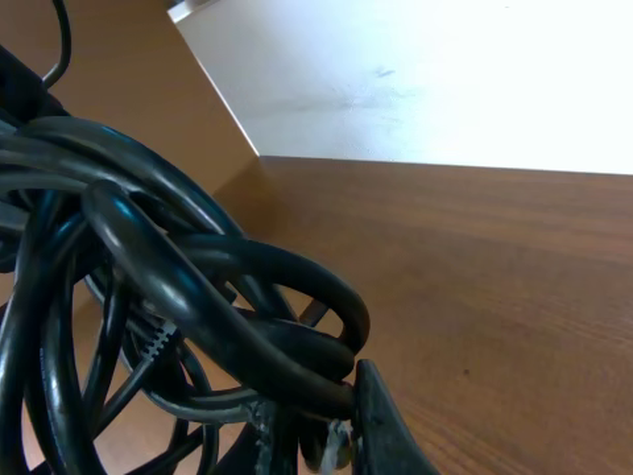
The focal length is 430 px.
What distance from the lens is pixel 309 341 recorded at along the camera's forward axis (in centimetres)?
9.6

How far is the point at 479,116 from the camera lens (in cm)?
60.4

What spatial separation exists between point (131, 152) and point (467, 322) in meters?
0.43

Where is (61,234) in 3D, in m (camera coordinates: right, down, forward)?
(-0.066, -0.001, 0.112)

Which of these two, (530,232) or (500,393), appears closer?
(500,393)

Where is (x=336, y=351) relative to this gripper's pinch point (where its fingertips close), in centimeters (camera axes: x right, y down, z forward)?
(0.2, -0.8, 0.4)

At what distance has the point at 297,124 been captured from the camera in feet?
3.03

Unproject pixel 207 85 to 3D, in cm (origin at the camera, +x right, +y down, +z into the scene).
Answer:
(-26.1, -36.7, 103.6)

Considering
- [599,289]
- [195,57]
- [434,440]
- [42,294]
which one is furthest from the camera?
[195,57]

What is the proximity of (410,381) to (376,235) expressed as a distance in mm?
261

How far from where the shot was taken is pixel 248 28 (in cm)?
81.5

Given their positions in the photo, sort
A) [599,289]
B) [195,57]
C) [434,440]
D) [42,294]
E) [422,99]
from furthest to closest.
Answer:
1. [195,57]
2. [422,99]
3. [599,289]
4. [434,440]
5. [42,294]

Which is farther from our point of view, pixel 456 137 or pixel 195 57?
pixel 195 57

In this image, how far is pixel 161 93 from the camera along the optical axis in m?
0.96

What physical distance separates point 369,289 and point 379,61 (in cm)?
35.6

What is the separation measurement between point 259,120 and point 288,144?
9.4cm

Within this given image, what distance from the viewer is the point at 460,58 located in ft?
1.85

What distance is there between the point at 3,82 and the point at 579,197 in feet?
1.88

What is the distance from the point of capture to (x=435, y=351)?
1.481ft

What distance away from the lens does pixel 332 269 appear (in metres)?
0.64

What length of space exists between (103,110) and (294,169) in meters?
0.41

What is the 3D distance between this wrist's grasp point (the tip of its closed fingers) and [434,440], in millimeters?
338

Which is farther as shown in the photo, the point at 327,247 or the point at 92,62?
the point at 92,62

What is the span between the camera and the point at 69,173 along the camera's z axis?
0.11 m

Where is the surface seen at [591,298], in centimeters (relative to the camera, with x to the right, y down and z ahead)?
(27.4, 6.1, 41.5)

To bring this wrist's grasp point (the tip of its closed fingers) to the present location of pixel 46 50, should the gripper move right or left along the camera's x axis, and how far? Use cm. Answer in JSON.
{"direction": "left", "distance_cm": 50.9}

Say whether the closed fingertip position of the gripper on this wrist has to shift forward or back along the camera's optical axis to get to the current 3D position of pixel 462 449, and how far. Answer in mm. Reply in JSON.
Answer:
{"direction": "forward", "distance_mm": 270}
